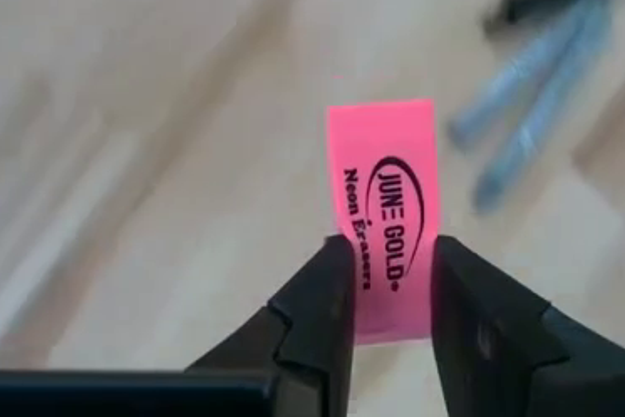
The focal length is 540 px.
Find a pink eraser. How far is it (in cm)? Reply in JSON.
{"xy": [382, 225], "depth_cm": 9.9}
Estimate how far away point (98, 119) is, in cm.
17.2
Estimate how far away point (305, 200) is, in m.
0.193
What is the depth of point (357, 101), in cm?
19.2
